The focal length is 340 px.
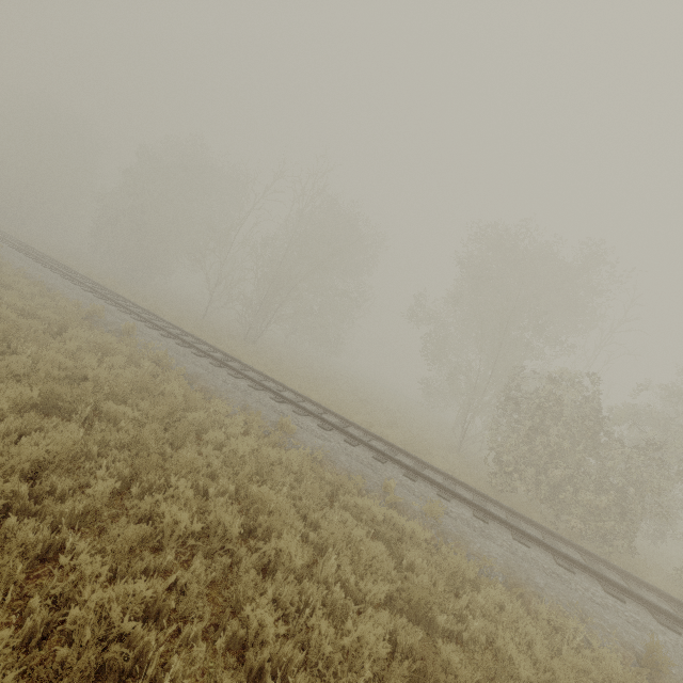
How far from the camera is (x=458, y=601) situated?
5.64m

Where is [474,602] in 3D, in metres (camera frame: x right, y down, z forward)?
(2.28, 4.47, 5.85)

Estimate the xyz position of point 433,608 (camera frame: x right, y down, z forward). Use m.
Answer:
(1.36, 3.94, 5.04)

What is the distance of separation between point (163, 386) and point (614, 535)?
588 inches

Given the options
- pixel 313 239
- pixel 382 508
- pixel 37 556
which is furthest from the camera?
pixel 313 239

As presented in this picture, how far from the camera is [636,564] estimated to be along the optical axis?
10828 millimetres

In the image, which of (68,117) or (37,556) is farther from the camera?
(68,117)

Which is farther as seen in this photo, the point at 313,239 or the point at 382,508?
the point at 313,239

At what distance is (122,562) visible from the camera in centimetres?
369

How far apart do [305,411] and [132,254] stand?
31615mm

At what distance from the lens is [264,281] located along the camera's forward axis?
26750mm

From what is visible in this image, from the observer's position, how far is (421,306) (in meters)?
29.0

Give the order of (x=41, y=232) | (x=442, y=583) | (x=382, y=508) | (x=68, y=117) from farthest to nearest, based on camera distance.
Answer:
(x=68, y=117) > (x=41, y=232) > (x=382, y=508) > (x=442, y=583)

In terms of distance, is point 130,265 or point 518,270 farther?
point 130,265

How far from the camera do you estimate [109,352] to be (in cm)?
999

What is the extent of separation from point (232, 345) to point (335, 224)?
1834 cm

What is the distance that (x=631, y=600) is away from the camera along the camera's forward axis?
25.8 ft

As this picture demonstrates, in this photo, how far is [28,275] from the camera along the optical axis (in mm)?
15430

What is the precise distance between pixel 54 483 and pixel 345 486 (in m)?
5.37

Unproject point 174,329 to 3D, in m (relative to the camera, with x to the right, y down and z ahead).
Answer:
(-8.04, -0.59, 16.44)
